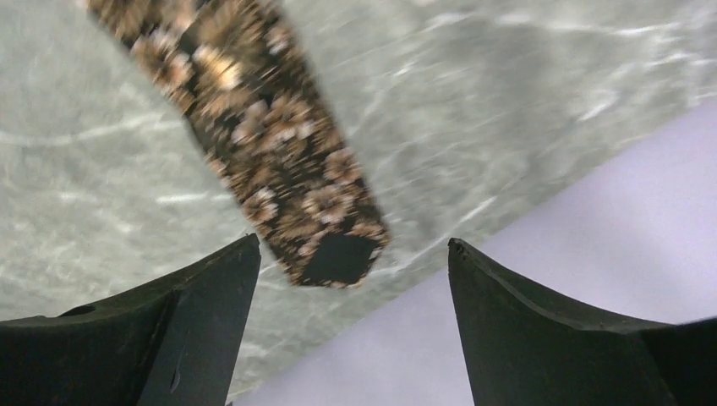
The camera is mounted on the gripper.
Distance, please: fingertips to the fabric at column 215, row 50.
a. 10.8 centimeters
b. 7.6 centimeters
a
